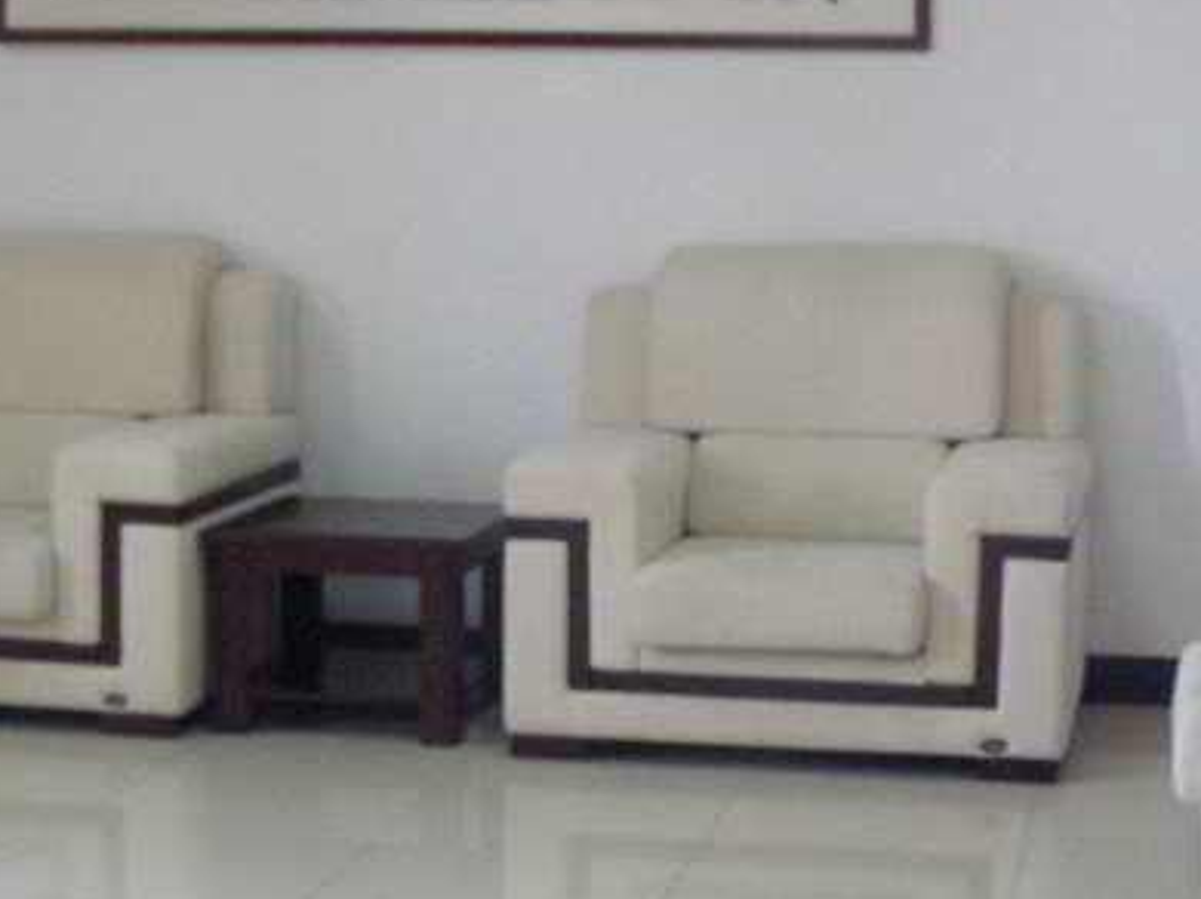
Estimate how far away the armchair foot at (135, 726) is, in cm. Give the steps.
Endpoints: (89, 720), (191, 723)
True span ≈ 22.4 cm
Span in pixels = sqrt((191 - 89)^2 + (723 - 720)^2) = 102 px
Focal length ≈ 2700 px
Distance from the camera = focal length * true span / span in pixels = 2700 * 22.4 / 102 = 592.9 cm
